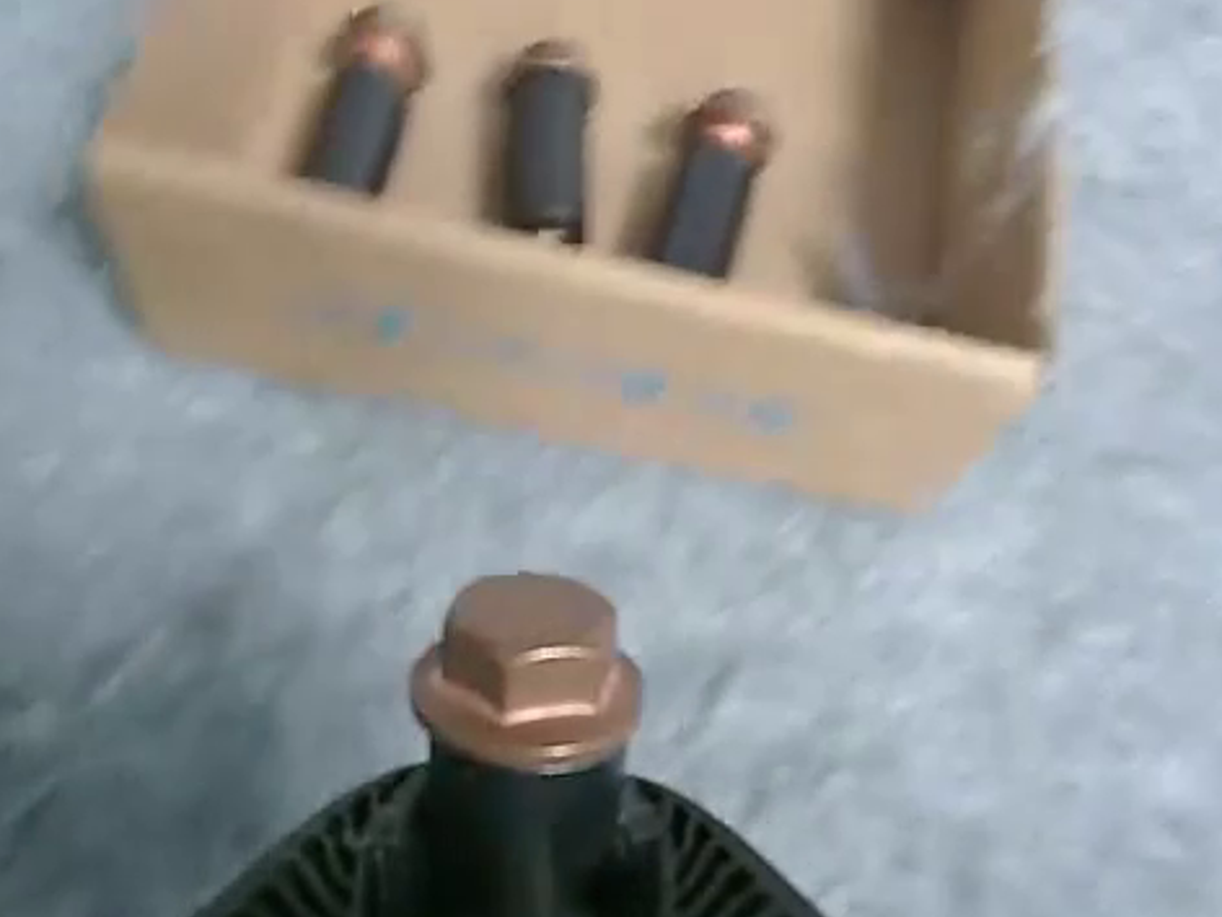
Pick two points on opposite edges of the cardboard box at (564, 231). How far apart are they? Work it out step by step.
Actual size ≈ 16.1 cm
Edges: (94, 231), (1057, 231)
Apparent size = 1057 − 94 = 963 px
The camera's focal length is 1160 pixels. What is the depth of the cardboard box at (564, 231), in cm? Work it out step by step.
Distance from the camera = focal length × actual size / apparent size = 1160 × 16.1 / 963 = 19.4 cm
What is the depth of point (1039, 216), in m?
0.205
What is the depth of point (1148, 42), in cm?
30.6
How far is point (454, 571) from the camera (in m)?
0.214
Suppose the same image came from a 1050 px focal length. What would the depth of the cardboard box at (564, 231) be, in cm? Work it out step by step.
Distance from the camera = focal length × actual size / apparent size = 1050 × 16.1 / 963 = 17.6 cm
